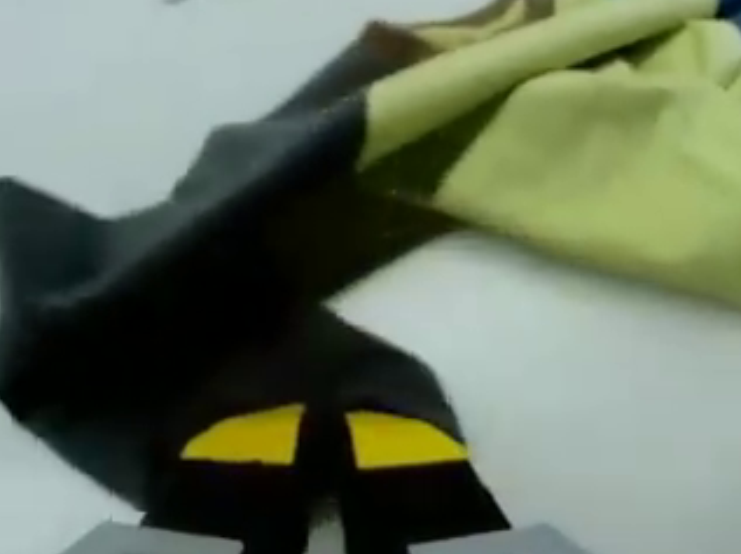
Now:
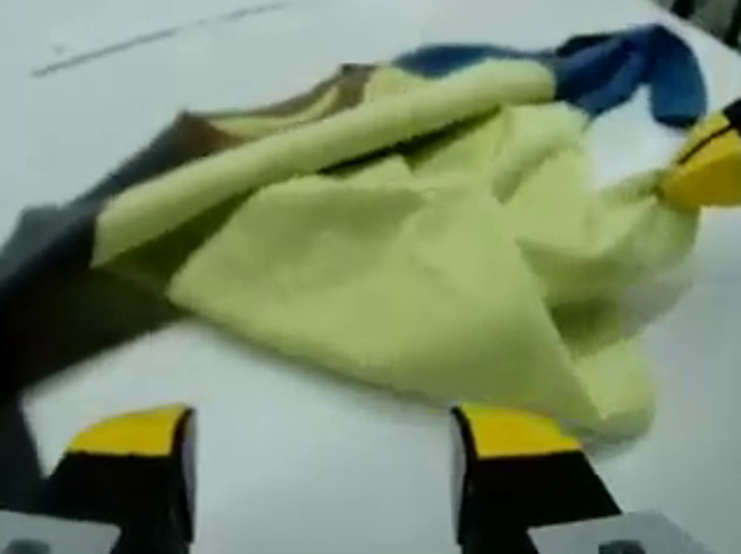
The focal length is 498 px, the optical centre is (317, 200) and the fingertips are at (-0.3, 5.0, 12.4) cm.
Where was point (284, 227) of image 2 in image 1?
[555, 122]
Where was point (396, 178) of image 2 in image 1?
[636, 78]
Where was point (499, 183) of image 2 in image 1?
[723, 87]
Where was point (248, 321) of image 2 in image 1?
[532, 223]
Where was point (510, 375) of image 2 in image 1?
out of view
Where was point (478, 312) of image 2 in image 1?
out of view
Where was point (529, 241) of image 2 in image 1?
out of view
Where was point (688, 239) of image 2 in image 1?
out of view
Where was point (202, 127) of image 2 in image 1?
[399, 37]
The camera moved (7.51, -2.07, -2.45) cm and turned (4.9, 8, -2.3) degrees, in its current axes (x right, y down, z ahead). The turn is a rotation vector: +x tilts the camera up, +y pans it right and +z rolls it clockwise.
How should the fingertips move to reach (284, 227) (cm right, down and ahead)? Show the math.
Same point in image 1: (555, 122)
Lens distortion: too large to triangulate
Estimated depth ≈ 19.7 cm
Right of the camera = (x - centre x) × depth / focal length = (284 - 317) × 19.7 / 498 = -1.3 cm
Down from the camera = (y - centre y) × depth / focal length = (227 - 200) × 19.7 / 498 = 1.1 cm
Offset = (right, down, depth) - fingertips = (-1.3, 1.1, 19.7) - (-0.3, 5.0, 12.4) = (-1.0, -3.9, 7.3) cm
Between the fingers? no
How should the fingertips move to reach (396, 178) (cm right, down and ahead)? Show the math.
Same point in image 1: (636, 78)
Lens distortion: too large to triangulate
Estimated depth ≈ 22.9 cm
Right of the camera = (x - centre x) × depth / focal length = (396 - 317) × 22.9 / 498 = 3.6 cm
Down from the camera = (y - centre y) × depth / focal length = (178 - 200) × 22.9 / 498 = -1.0 cm
Offset = (right, down, depth) - fingertips = (3.6, -1.0, 22.9) - (-0.3, 5.0, 12.4) = (3.9, -6.0, 10.5) cm
Between the fingers? no
